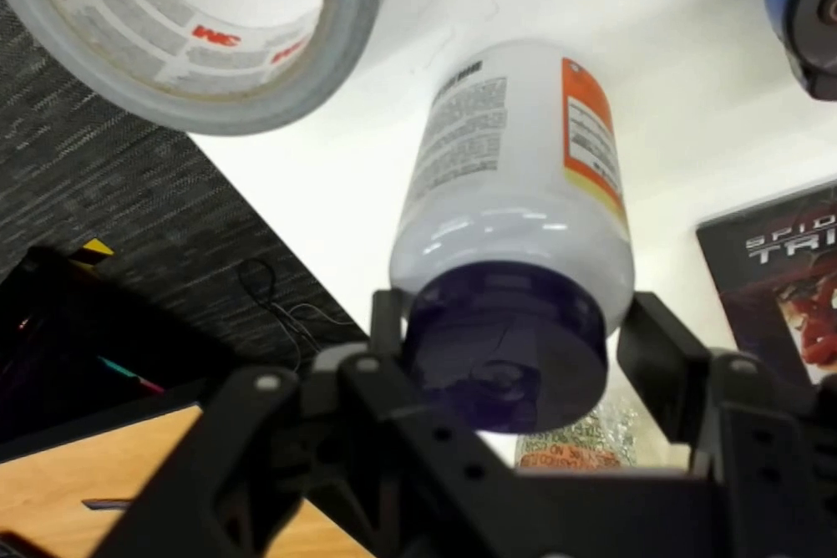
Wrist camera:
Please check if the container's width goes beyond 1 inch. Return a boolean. true
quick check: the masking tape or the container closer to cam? the container
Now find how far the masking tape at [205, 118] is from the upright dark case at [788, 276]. about 7.8 inches
